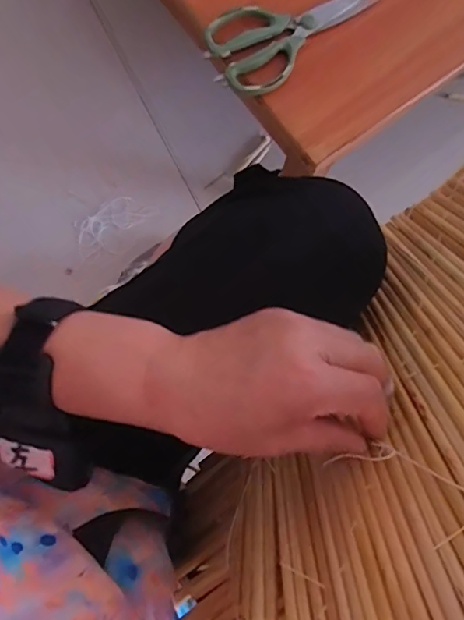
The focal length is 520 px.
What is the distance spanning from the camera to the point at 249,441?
0.255 meters

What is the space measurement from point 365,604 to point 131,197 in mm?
650

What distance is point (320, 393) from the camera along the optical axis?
0.788 ft

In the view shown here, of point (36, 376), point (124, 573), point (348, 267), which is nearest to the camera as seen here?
point (36, 376)

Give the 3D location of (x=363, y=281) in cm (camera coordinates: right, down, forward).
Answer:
(9.2, -2.0, 36.0)

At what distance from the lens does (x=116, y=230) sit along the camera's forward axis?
77.1 cm

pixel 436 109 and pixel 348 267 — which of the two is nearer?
pixel 348 267

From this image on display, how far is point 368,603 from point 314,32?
0.559m

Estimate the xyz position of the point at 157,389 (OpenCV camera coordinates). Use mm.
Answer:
(-37, 39, 257)

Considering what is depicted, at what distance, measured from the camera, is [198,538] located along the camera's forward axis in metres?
0.379

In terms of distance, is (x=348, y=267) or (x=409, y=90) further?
(x=409, y=90)

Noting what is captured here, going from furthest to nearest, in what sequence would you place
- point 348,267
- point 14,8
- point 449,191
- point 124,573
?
point 14,8
point 449,191
point 348,267
point 124,573

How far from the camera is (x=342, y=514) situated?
10.89 inches

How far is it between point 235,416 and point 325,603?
0.326 feet

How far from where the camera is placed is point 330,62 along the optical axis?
570mm

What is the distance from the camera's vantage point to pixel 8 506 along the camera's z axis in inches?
11.65

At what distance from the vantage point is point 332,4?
1.897 ft

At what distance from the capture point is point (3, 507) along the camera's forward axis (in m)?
0.292

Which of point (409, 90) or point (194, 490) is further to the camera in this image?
point (409, 90)

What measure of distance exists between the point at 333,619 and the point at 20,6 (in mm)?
1039

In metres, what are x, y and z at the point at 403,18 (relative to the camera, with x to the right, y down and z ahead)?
(0.197, -0.334, 0.586)

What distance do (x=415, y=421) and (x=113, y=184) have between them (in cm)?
61.6

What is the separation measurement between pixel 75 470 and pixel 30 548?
0.045 meters
